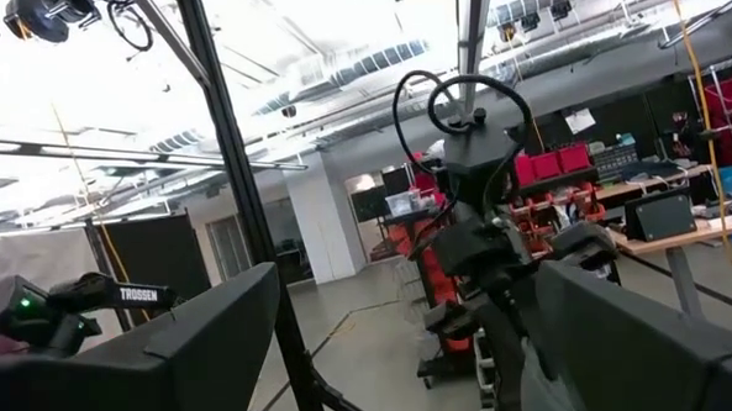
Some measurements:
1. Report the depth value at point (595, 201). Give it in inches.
I'd say 94.5 in.
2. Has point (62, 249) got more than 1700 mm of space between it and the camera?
Yes
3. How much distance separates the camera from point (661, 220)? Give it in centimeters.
It's about 225.5 cm away.
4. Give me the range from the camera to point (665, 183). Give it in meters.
Approximately 4.682 m.
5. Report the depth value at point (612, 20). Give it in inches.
It's 199.9 in away.
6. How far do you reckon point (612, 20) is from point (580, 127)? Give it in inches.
Straight line: 54.4 in.
